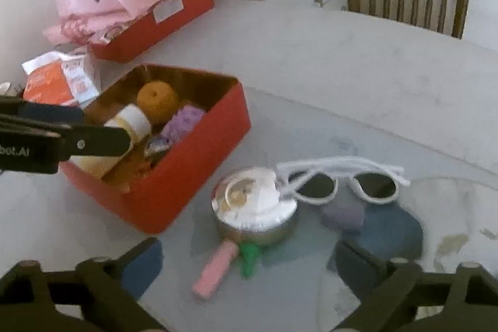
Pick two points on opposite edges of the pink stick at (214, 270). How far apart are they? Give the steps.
True size ≈ 5.5 cm
Edges: (198, 298), (233, 241)
Size in pixels = √((233 − 198)² + (298 − 241)²) = 67 px
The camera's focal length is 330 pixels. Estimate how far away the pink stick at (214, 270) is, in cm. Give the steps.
Depth = focal length × true size ÷ size in pixels = 330 × 5.5 ÷ 67 = 27.1 cm
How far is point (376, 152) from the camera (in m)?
0.323
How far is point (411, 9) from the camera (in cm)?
95.7
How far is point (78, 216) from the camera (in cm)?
33.6
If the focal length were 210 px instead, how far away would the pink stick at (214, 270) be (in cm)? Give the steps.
Depth = focal length × true size ÷ size in pixels = 210 × 5.5 ÷ 67 = 17.2 cm
